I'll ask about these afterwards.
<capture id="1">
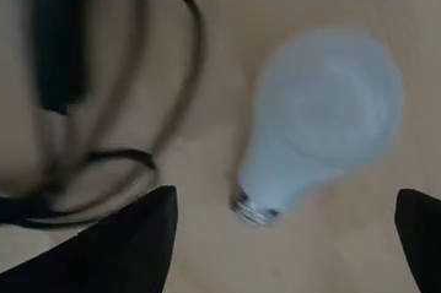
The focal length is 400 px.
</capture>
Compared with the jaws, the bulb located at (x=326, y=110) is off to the right.
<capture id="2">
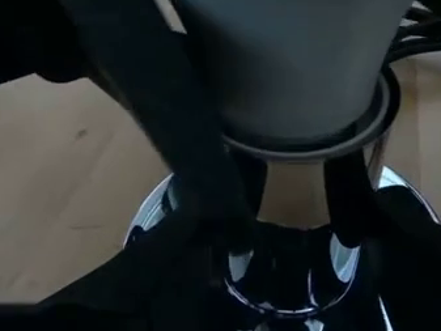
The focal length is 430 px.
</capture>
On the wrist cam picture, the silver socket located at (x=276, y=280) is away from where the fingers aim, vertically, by 1.0 centimeters down.
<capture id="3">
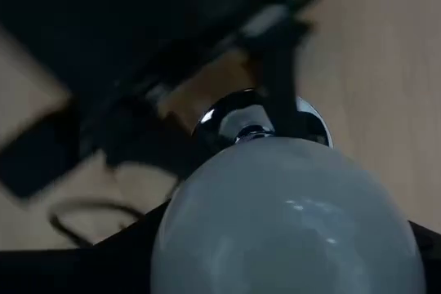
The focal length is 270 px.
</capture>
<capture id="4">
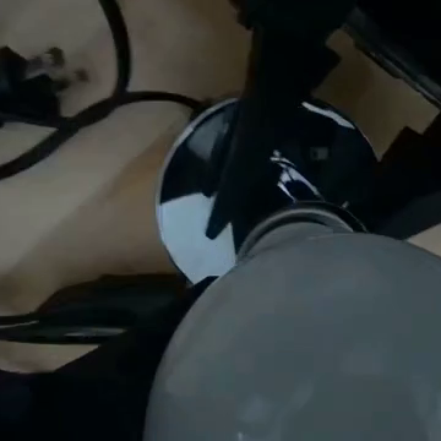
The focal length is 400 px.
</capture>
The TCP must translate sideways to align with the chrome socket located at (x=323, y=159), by 0.6 centimeters right.
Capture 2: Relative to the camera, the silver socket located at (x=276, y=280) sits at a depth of 10.0 centimeters.
